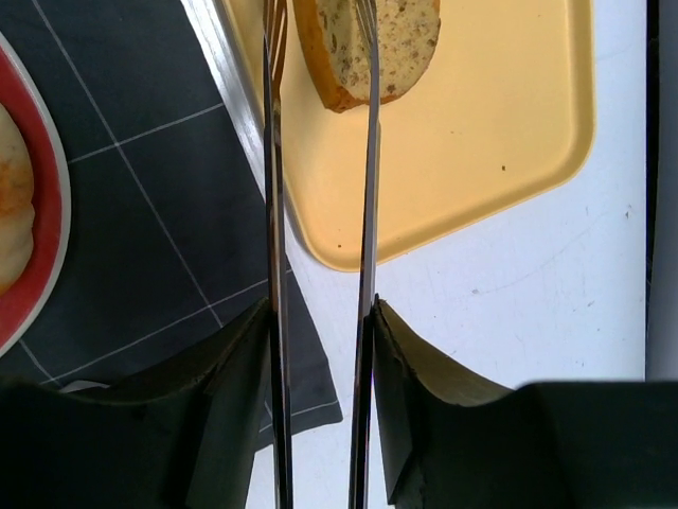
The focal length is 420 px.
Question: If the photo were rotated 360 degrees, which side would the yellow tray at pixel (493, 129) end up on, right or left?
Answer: Right

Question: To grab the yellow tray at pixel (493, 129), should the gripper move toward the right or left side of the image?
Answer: Right

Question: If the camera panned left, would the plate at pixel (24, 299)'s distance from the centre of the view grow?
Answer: No

